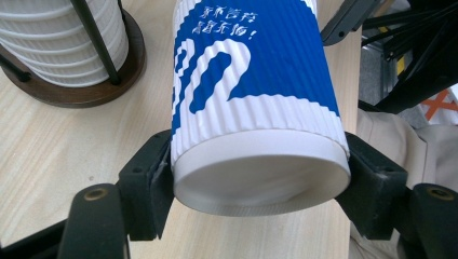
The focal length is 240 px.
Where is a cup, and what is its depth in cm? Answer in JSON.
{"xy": [259, 148], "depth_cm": 5.9}
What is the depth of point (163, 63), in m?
0.223
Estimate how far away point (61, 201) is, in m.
0.170
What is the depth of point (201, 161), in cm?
6.4
